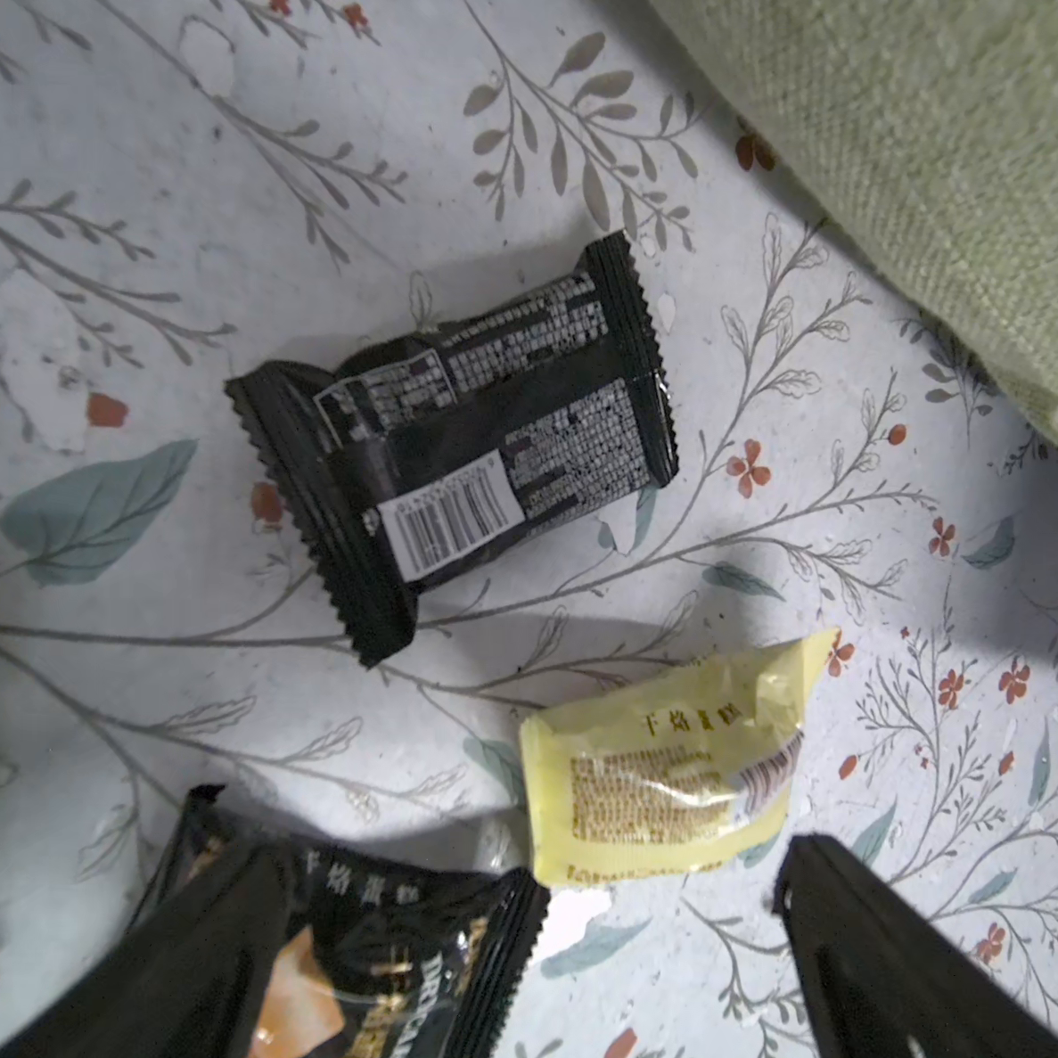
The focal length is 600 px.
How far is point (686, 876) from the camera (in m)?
0.165
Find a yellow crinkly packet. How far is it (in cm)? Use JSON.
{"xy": [670, 770], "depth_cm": 12.3}
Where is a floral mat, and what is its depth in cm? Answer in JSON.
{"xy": [105, 279], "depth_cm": 10.1}
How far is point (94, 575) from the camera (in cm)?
10.4
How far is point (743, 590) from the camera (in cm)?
16.4
